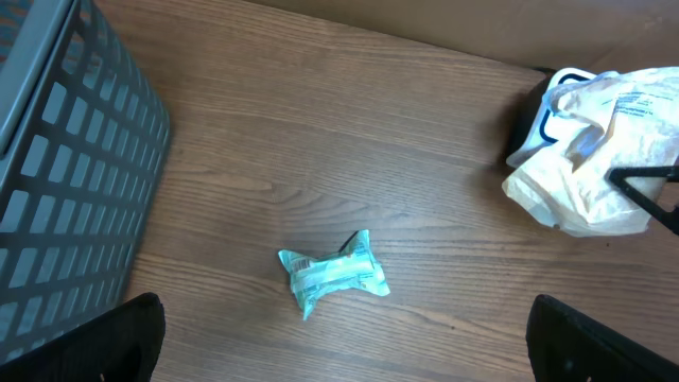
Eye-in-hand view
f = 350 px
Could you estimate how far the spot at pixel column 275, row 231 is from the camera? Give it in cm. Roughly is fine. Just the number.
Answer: 45
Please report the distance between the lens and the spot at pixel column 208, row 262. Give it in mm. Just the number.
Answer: 438
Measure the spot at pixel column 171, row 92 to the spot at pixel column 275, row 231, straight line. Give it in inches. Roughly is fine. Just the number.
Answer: 9
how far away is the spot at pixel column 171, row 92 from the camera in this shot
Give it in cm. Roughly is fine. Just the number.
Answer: 47
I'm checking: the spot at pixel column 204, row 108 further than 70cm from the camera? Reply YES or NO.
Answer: NO
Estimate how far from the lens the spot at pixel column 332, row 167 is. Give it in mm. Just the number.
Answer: 470
